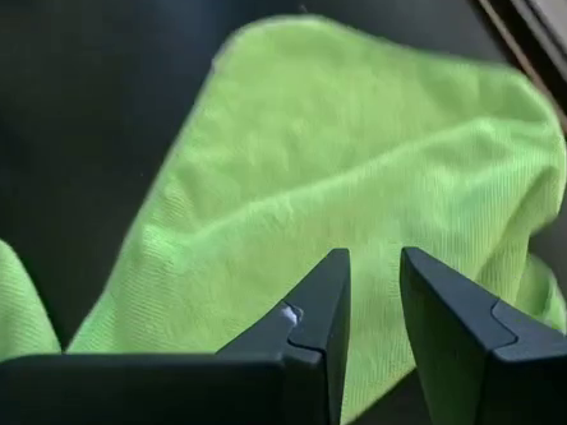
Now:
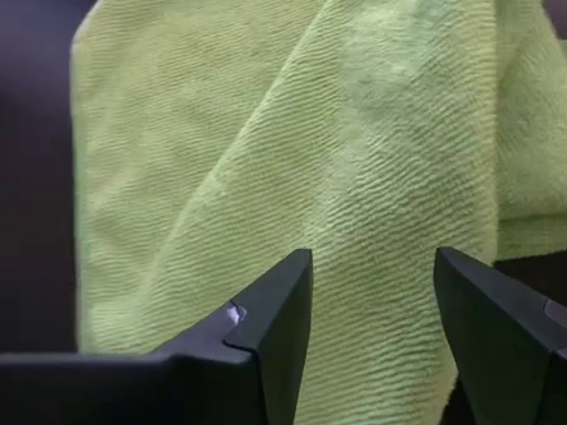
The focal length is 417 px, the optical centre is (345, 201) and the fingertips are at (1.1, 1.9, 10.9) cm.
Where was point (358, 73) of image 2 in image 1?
[413, 203]
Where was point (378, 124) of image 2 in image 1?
[408, 241]
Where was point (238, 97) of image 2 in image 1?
[326, 152]
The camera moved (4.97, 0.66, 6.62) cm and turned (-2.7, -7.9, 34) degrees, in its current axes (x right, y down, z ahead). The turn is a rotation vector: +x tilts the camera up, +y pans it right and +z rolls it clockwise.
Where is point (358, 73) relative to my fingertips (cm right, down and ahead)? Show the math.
In image 1: (413, 203)
Lens distortion: small
Without the rotation = (413, 203) rotated by (2.7, 7.9, -34) degrees = (454, 128)
Parallax in x = 454 - 358 = 96 px
Pixels from centre = 454 - 345 = 109 px
Depth = (focal length * move right - pixels from centre * move ahead) / parallax = (417 * 4.97 - 109 * 6.62) / 96 = (2072.49 - 721.58) / 96 = 1350.91 / 96 = 14.1 cm
Right of the camera = (x - centre x) * depth / focal length = (358 - 345) * 14.1 / 417 = 0.4 cm
Down from the camera = (y - centre y) * depth / focal length = (73 - 201) * 14.1 / 417 = -4.3 cm
Offset = (right, down, depth) - fingertips = (0.4, -4.3, 14.1) - (1.1, 1.9, 10.9) = (-0.7, -6.2, 3.2) cm
Between the fingers? no
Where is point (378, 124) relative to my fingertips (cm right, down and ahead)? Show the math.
In image 1: (408, 241)
Lens distortion: small
Without the rotation = (408, 241) rotated by (2.7, 7.9, -34) degrees = (471, 163)
Parallax in x = 471 - 378 = 93 px
Pixels from centre = 471 - 345 = 126 px
Depth = (focal length * move right - pixels from centre * move ahead) / parallax = (417 * 4.97 - 126 * 6.62) / 93 = (2072.49 - 834.12) / 93 = 1238.37 / 93 = 13.3 cm
Right of the camera = (x - centre x) * depth / focal length = (378 - 345) * 13.3 / 417 = 1.1 cm
Down from the camera = (y - centre y) * depth / focal length = (124 - 201) * 13.3 / 417 = -2.5 cm
Offset = (right, down, depth) - fingertips = (1.1, -2.5, 13.3) - (1.1, 1.9, 10.9) = (0.0, -4.4, 2.4) cm
Between the fingers? no
